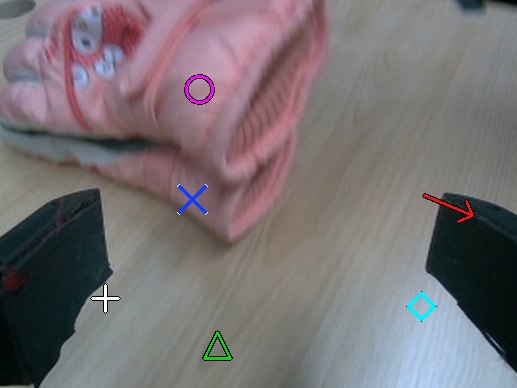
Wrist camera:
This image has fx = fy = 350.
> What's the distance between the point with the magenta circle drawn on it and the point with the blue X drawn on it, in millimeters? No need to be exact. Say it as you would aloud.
Sixty millimetres.
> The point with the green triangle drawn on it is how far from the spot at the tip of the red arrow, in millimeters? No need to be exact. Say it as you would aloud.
One hundred nineteen millimetres.
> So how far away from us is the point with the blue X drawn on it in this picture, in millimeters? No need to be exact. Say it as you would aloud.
One hundred seventy-two millimetres.
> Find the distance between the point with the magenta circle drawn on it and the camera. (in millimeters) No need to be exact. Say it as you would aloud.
One hundred thirty millimetres.
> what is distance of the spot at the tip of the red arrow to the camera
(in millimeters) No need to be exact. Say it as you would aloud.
Eighty millimetres.
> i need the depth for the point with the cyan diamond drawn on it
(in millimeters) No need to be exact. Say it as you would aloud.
One hundred seventy millimetres.
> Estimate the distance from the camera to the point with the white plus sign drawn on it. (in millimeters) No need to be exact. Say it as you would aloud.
One hundred sixty-eight millimetres.
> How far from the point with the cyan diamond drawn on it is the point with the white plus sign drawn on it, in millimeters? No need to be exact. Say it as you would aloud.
One hundred fifty-two millimetres.
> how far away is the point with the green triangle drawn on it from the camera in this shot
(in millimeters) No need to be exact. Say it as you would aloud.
One hundred fifty-six millimetres.
